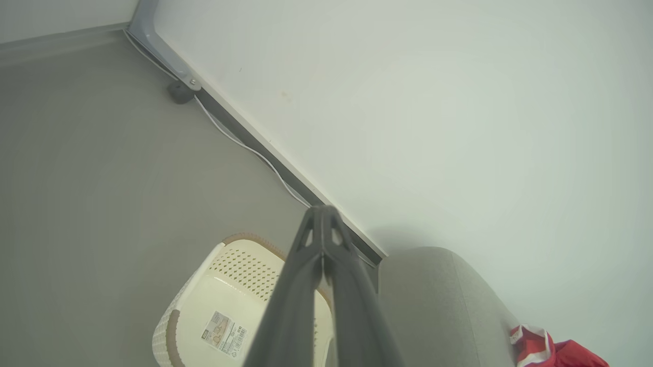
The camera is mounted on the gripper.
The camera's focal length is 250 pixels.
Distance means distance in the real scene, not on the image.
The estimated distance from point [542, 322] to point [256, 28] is 1.605 meters.
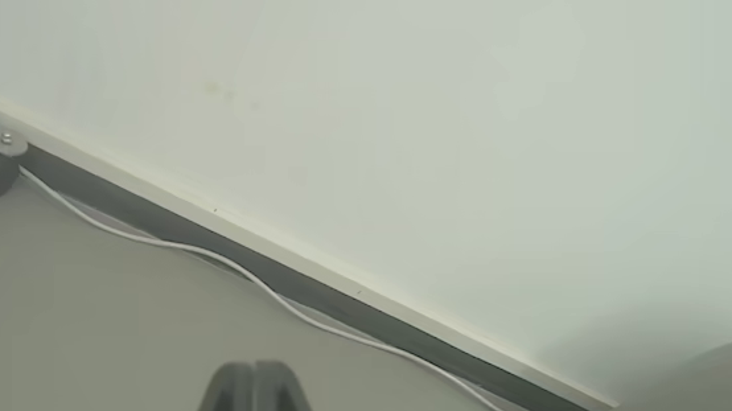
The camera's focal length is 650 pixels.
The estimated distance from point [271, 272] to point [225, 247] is 0.071 meters.
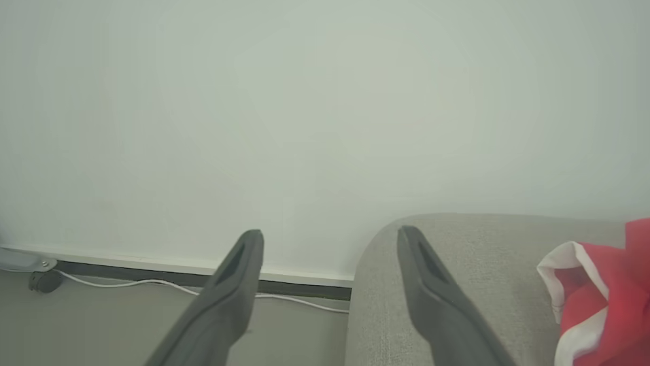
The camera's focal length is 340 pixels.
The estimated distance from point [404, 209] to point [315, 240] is 0.206 meters.
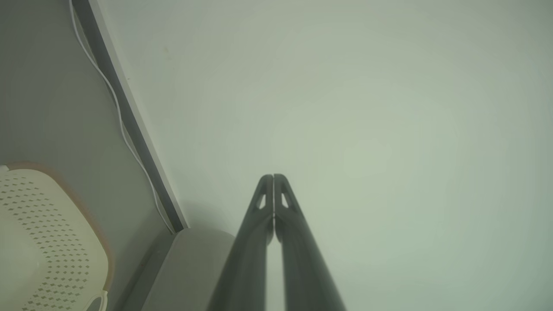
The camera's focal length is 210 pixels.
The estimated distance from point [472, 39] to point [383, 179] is 0.478 meters.
